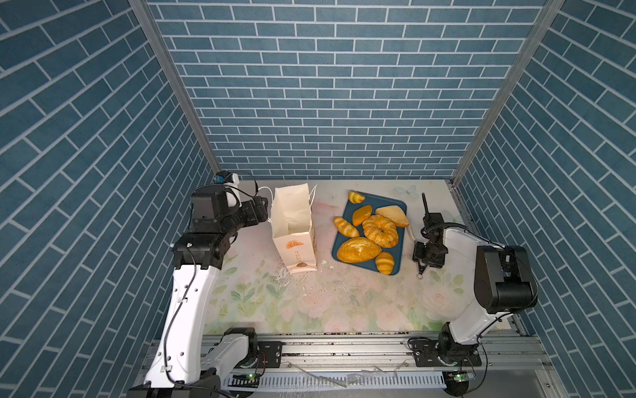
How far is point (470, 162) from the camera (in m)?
1.167
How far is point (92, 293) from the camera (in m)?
0.582
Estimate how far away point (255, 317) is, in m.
0.829
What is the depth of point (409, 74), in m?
0.885
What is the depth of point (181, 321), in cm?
39.5
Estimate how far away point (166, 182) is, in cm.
85.0
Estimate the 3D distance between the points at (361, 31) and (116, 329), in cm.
110.9
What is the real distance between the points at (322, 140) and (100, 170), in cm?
76.0
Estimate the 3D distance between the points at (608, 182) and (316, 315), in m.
0.869
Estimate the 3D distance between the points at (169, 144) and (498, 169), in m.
1.250
